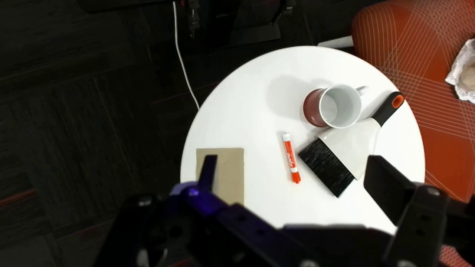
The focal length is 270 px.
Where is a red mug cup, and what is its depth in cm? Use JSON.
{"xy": [332, 104], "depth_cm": 63.9}
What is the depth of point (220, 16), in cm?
85.8
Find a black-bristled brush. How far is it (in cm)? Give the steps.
Pixel: (335, 155)
Endpoints: (317, 176), (403, 97)
Size in pixels = √((403 − 317)² + (176 − 97)²) = 117 px
Actual size ≈ 28.1 cm
Distance from the camera = focal length × actual size ÷ size in pixels = 270 × 28.1 ÷ 117 = 64.8 cm
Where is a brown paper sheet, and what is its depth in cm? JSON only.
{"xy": [228, 185], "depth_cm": 61.8}
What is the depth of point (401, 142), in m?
0.681
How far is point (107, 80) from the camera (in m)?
1.227
